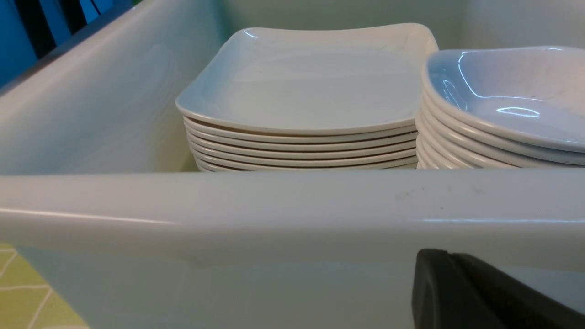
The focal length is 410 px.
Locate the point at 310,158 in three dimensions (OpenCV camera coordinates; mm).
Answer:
(13, -9, 322)

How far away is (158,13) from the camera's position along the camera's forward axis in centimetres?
39.5

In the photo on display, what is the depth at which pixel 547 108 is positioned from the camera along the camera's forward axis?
257 mm

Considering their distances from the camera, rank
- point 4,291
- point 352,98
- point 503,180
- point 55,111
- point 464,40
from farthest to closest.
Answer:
point 464,40 → point 352,98 → point 4,291 → point 55,111 → point 503,180

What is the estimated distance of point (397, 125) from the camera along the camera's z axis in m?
0.30

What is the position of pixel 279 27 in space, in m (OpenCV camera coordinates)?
(-0.021, -0.198, 0.574)

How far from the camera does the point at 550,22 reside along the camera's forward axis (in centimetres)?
35.5

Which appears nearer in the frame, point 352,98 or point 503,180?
point 503,180

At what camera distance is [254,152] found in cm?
32.4

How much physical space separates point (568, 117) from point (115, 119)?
0.995 feet

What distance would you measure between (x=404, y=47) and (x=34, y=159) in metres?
0.37

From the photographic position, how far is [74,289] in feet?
0.65

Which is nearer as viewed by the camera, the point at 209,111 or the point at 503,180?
the point at 503,180

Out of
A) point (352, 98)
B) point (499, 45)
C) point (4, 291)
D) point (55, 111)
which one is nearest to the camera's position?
point (55, 111)

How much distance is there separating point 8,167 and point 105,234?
0.351ft

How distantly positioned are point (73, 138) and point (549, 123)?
293mm

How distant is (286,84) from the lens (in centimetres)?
41.4

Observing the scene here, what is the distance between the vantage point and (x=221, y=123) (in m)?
0.32

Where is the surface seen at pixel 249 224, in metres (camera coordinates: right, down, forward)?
(-0.015, 0.018, 0.136)

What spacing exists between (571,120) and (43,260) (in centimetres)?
29.0

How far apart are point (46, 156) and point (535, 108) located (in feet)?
0.97

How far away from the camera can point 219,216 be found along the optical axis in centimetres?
13.8

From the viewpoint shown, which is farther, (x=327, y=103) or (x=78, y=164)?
(x=327, y=103)
